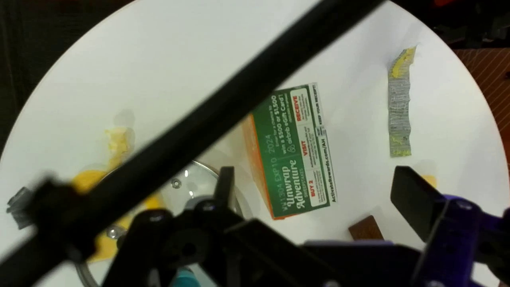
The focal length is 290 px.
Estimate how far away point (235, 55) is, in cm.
31.3
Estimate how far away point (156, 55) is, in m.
0.305
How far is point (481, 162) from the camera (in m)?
0.361
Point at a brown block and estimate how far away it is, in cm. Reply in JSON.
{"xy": [365, 229], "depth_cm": 35.0}
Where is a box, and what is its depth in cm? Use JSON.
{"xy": [296, 155], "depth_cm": 20.9}
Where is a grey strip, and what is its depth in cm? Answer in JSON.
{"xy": [399, 107], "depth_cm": 34.1}
